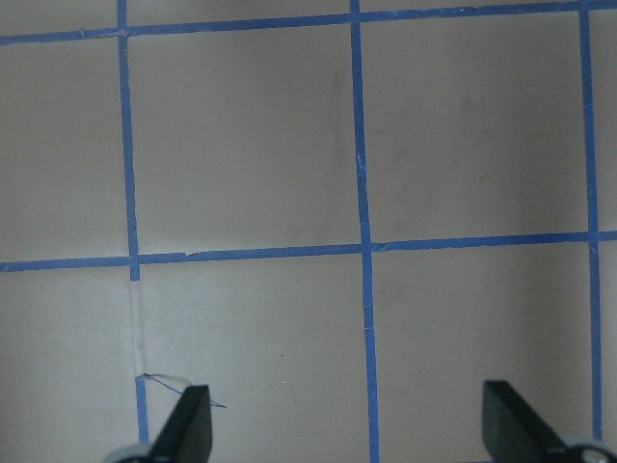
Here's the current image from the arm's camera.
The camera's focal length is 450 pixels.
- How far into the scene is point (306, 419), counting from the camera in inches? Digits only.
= 18.9
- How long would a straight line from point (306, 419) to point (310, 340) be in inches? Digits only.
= 3.3
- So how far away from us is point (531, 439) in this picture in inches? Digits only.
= 4.4
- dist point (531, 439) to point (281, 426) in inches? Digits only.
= 16.2
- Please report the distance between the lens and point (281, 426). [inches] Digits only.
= 18.9
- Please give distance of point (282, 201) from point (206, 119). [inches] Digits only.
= 4.6
